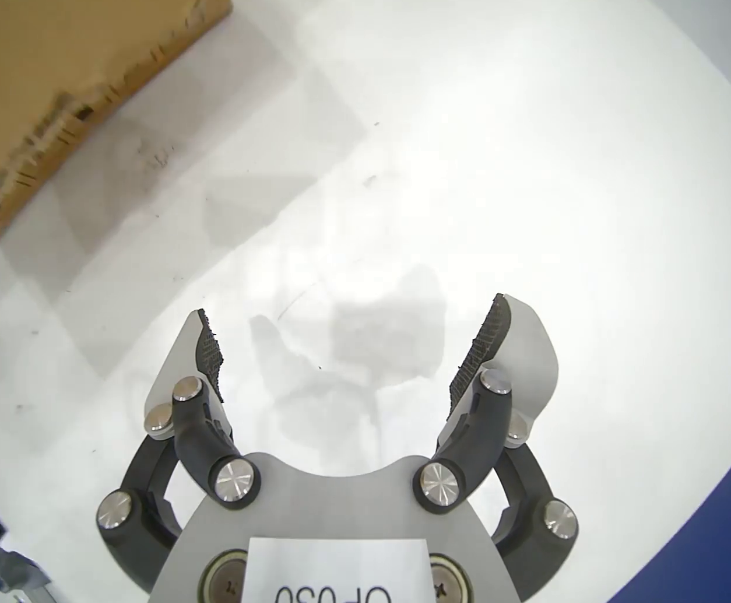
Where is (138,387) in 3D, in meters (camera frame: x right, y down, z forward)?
(-0.544, 0.207, 0.627)

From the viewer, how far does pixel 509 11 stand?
75.8 centimetres

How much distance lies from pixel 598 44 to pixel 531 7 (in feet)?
0.808

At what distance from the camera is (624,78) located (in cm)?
79.9

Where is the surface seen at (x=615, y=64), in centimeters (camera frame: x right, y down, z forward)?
(79.2, -74.2, 79.7)

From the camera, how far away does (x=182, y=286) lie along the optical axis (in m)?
0.643

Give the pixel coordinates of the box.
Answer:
(78, 61)

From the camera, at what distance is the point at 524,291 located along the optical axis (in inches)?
28.17

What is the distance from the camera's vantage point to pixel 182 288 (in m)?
0.643

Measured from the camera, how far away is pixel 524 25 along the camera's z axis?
2.504 ft

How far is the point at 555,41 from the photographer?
0.777 m

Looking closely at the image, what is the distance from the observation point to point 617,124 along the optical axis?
78.9 cm
